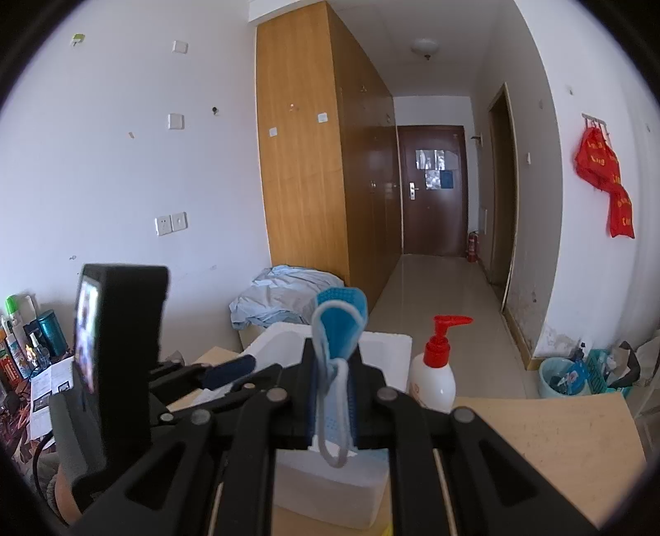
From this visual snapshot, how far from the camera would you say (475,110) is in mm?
2453

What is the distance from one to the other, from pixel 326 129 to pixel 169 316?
1.34 m

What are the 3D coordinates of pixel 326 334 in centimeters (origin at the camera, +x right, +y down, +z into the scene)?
(-0.2, 2.2, 10.1)

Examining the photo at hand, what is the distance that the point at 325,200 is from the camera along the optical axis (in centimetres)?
148.4

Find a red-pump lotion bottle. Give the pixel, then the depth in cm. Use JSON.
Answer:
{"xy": [433, 375], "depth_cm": 22.8}

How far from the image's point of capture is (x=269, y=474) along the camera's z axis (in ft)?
0.16

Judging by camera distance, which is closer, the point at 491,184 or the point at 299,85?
the point at 299,85

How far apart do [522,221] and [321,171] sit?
153.7 cm

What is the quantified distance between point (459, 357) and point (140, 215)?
1.99 metres

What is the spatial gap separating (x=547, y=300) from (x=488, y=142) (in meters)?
2.10

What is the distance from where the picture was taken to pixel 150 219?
90.2cm

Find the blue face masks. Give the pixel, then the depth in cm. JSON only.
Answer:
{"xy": [336, 371], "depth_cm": 9.5}

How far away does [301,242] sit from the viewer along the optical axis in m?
1.65

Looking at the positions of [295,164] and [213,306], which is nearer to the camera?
[213,306]

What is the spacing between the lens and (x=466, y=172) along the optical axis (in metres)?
3.06

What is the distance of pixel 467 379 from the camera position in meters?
1.28

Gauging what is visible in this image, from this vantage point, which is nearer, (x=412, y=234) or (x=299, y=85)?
(x=299, y=85)

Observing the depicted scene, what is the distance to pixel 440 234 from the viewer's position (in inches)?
139.63

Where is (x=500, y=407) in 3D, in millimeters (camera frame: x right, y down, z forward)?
(273, 204, 302)
